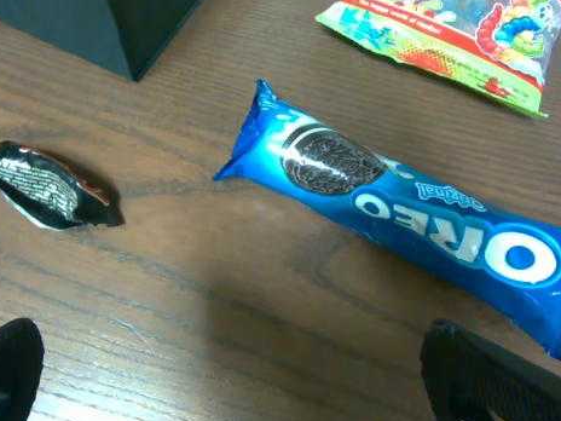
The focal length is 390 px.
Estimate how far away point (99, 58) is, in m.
0.241
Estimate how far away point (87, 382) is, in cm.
18.4
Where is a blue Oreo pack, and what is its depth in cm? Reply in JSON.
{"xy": [538, 267], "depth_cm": 16.2}
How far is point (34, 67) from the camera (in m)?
0.251
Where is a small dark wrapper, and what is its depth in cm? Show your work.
Location: (52, 196)
Edge pixels: (29, 218), (58, 161)
Size in the image = sqrt((58 - 29)^2 + (218 - 161)^2) = 64 px
Physical size ≈ 3.3 cm
Distance from the camera = focal length * physical size / size in the image = 390 * 3.3 / 64 = 20.1 cm
